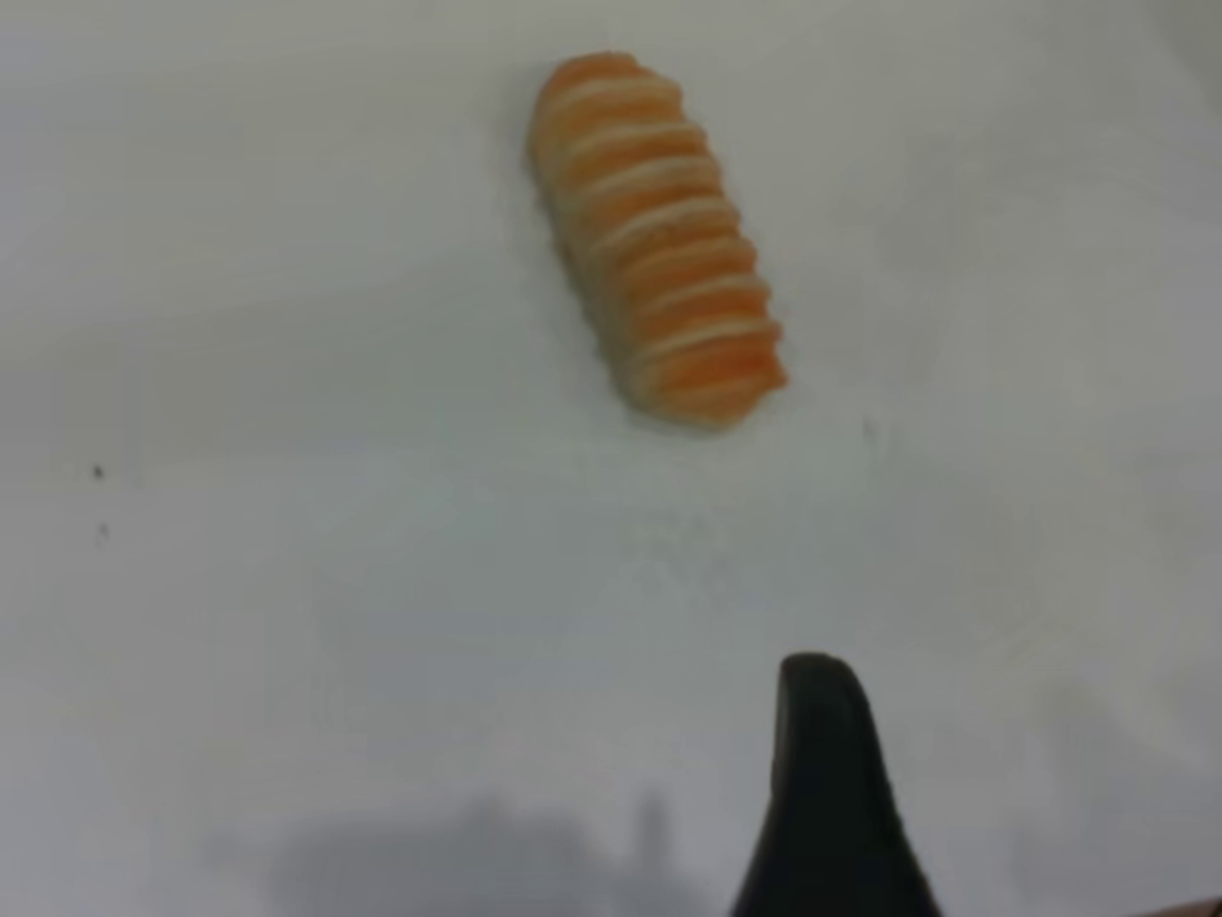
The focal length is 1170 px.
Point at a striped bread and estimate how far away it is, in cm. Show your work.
Pixel: (631, 172)
Opposite edges: (580, 58), (732, 425)
Size in pixels = √((732 − 580)² + (425 − 58)²) = 397 px
Actual size ≈ 14.8 cm
Distance = focal length × actual size / size in pixels = 1170 × 14.8 / 397 = 43.6 cm
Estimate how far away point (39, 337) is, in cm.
41.1
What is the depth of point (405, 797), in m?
0.379
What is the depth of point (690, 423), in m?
0.430
